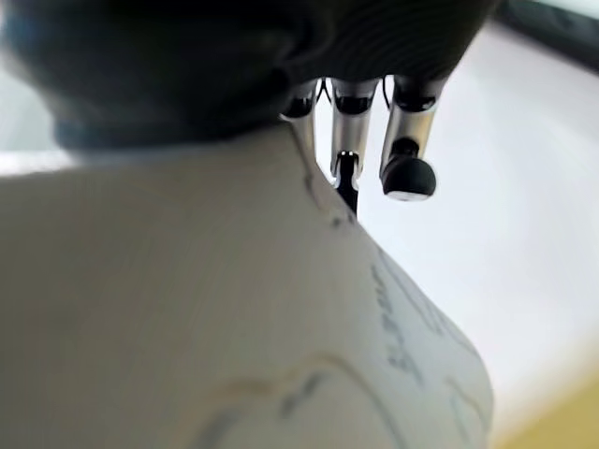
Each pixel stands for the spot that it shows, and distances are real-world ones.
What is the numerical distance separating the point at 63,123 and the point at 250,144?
4.7 centimetres

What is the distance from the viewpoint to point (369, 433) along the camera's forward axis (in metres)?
0.06

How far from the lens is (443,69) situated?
6.8 centimetres

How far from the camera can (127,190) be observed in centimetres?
6.9

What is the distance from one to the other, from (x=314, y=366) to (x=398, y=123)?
11.7cm

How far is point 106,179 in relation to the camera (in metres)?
0.07

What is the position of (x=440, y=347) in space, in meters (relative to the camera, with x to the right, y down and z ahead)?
(0.076, 0.052, 0.144)

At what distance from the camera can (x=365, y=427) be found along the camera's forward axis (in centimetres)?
6.3

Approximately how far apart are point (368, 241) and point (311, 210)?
5.3 centimetres

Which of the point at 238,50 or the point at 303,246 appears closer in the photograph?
the point at 238,50

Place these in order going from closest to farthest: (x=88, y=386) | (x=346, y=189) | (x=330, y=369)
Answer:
(x=88, y=386) → (x=330, y=369) → (x=346, y=189)

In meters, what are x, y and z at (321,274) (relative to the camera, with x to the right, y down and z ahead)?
(0.010, 0.009, 0.076)

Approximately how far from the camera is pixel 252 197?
0.253 feet

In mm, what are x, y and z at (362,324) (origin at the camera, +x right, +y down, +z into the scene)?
(21, 23, 80)

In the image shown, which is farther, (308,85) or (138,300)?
(308,85)

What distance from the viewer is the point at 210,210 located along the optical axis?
71 mm

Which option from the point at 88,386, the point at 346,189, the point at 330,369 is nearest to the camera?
the point at 88,386

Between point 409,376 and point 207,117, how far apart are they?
0.11 meters

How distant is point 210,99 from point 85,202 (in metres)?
0.03

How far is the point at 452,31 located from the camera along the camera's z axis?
0.178 ft

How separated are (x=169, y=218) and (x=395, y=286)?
0.11m

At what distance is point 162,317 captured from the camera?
2.09 inches

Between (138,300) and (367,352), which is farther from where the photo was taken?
(367,352)
